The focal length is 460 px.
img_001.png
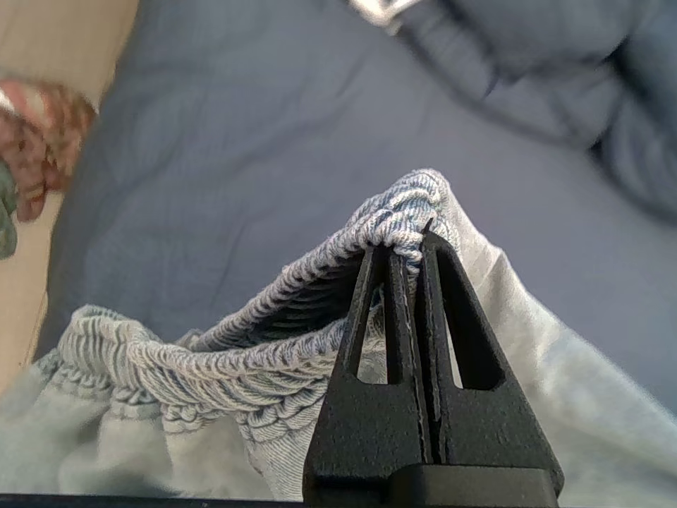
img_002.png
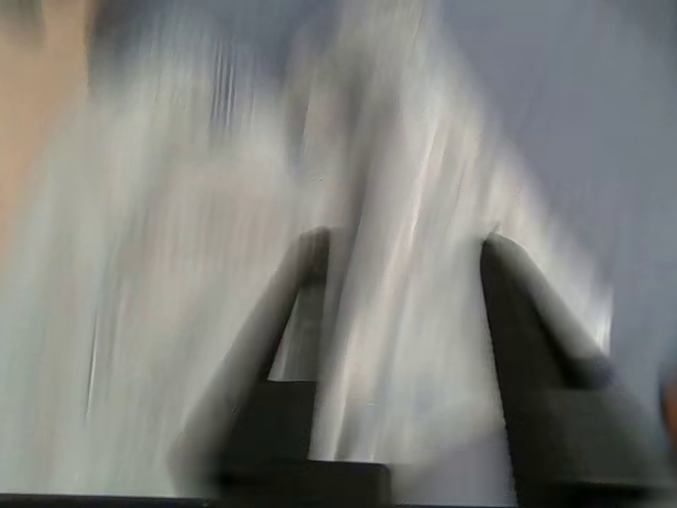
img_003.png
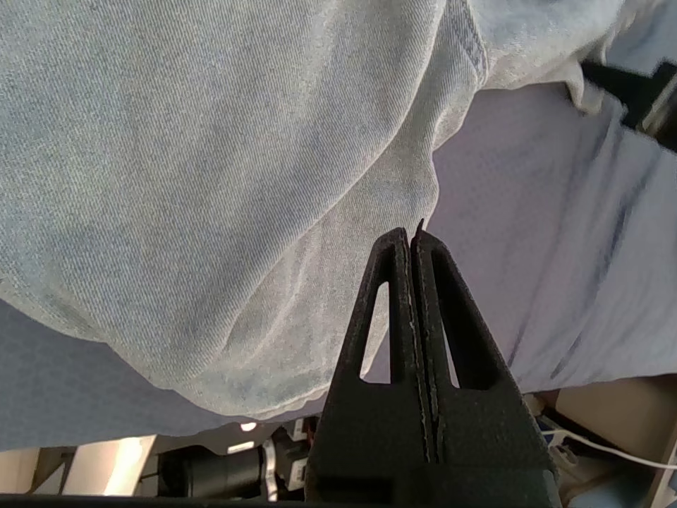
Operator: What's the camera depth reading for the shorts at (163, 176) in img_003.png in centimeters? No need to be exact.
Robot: 20
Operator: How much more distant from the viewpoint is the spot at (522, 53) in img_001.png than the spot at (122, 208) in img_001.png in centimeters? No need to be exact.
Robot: 18
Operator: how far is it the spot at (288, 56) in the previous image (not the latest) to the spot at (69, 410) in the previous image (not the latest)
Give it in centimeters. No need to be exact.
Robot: 32
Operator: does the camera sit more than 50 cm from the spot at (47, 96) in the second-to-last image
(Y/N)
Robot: N
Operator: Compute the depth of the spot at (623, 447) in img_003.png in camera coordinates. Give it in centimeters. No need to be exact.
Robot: 132
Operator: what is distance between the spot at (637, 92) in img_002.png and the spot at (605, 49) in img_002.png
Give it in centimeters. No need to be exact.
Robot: 7
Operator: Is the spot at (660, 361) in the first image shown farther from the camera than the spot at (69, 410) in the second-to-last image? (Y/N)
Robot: Y
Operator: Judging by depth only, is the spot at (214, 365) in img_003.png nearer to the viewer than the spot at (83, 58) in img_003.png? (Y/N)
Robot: N
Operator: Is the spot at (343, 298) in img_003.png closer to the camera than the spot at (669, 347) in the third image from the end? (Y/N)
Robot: Y
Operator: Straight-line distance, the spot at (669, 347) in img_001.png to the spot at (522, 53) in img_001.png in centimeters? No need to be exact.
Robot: 50
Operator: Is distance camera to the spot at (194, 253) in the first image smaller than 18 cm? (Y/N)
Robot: N
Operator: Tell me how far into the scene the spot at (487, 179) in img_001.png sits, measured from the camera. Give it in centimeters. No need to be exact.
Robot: 62
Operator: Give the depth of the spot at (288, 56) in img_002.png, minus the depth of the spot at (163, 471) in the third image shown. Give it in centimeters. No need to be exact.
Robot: -31
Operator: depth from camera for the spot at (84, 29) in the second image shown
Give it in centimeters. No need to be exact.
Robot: 36
